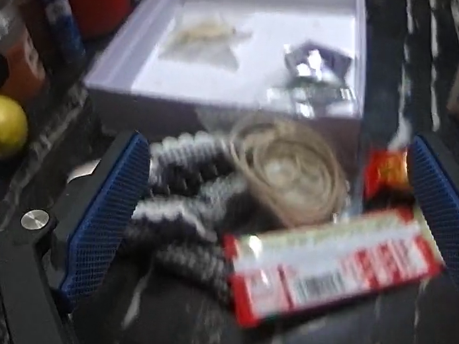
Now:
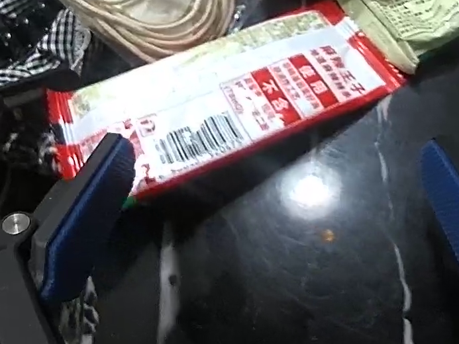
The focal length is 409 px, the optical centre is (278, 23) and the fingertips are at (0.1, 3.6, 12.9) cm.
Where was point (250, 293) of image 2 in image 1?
out of view
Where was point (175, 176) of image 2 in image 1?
[306, 305]
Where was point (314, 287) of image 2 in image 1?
out of view
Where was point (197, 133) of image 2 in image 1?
[321, 281]
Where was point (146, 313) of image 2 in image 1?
out of view
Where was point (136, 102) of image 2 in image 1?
[286, 255]
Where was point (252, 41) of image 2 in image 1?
[358, 231]
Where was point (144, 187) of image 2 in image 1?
[286, 308]
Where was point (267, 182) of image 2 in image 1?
[348, 313]
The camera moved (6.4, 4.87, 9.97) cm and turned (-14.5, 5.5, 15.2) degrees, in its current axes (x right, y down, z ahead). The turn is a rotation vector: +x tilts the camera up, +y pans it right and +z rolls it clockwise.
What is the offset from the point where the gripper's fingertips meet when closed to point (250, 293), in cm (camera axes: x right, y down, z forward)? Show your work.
Same point in image 1: out of view, so can't triangulate
Depth by eye ≈ 12.0 cm
Right of the camera ≈ -1.0 cm
Down from the camera ≈ 9.4 cm
From the fingertips = (right, down, depth) − fingertips = (-1.0, 9.4, 12.0) − (0.1, 3.6, 12.9) = (-1.1, 5.8, -0.9) cm
Would the fingertips close on that exact spot? no
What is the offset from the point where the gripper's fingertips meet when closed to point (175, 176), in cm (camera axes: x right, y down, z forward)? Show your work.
Same point in image 1: (306, 305)
Lens distortion: too large to triangulate
Depth by eye ≈ 12.6 cm
Right of the camera ≈ -3.4 cm
Down from the camera ≈ 5.1 cm
From the fingertips = (right, down, depth) − fingertips = (-3.4, 5.1, 12.6) − (0.1, 3.6, 12.9) = (-3.5, 1.5, -0.3) cm
Would the fingertips close on that exact spot? maybe
